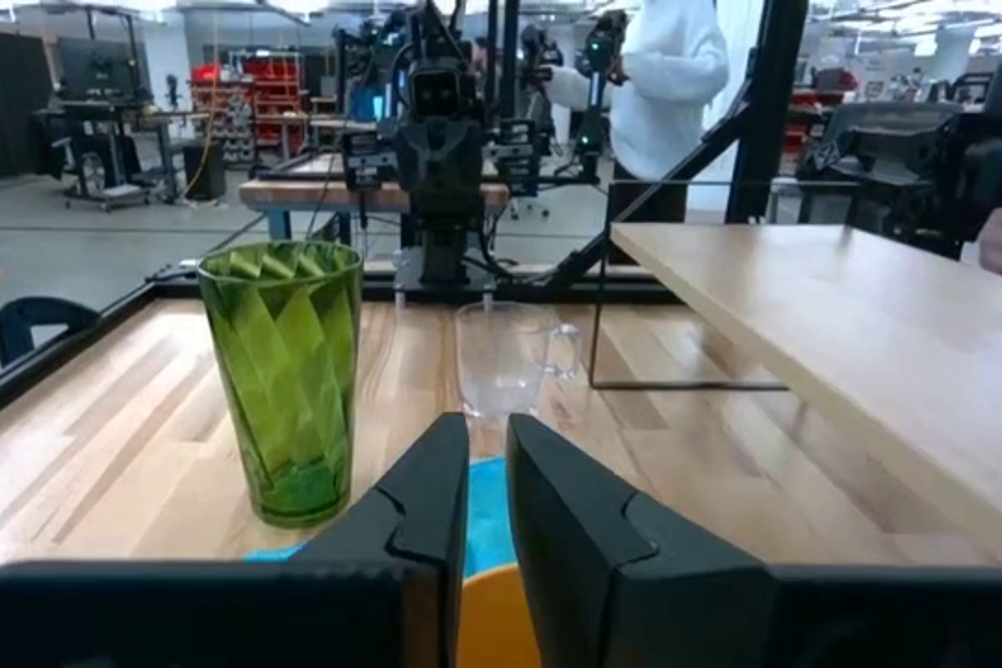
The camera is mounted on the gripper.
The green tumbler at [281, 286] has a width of 2.9 inches.
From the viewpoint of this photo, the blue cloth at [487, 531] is 13.5 inches away.
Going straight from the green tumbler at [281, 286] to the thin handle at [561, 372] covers 13.1 inches.
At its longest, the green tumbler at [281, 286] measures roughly 6.8 inches.
